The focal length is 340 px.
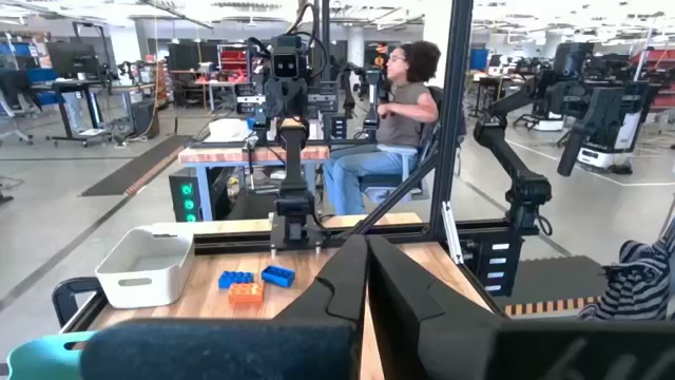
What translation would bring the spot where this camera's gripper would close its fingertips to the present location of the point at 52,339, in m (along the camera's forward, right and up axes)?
(0.347, -0.399, -0.178)

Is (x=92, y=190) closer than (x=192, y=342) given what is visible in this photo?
No

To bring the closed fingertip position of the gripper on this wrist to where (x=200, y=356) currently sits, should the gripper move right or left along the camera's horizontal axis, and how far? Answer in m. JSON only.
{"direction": "left", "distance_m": 0.025}

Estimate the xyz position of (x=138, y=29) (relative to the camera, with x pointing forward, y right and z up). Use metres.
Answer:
(4.612, -2.747, 2.241)

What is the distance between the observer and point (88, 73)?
4594 millimetres

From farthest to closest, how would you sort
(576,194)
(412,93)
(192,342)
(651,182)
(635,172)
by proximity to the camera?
1. (635,172)
2. (651,182)
3. (576,194)
4. (412,93)
5. (192,342)

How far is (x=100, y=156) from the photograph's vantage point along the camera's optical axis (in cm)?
453.4

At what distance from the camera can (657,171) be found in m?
4.18

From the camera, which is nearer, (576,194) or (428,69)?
(428,69)

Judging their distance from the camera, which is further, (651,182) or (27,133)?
(27,133)

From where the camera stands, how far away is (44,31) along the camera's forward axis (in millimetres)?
4463

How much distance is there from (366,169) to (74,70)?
468.4 cm

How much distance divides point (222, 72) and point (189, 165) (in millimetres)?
3523

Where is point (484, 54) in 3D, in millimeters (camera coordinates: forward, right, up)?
(4489, 1914, 1837)

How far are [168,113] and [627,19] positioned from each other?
20.435 ft

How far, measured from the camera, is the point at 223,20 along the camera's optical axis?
15.050ft

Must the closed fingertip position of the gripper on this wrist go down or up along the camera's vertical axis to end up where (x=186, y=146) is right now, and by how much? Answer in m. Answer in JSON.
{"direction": "up", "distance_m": 0.278}

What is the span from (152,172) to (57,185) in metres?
0.92

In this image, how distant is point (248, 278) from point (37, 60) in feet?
18.78

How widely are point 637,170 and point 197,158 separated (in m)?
5.10

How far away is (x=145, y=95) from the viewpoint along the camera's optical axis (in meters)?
4.89

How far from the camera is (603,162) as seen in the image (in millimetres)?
4162

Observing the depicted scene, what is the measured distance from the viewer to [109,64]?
15.219 ft

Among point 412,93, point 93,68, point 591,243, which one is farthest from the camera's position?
point 93,68

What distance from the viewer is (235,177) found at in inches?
93.89

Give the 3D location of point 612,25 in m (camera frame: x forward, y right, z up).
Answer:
(3.957, 3.189, 1.960)

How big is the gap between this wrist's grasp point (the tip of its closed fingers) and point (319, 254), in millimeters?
712
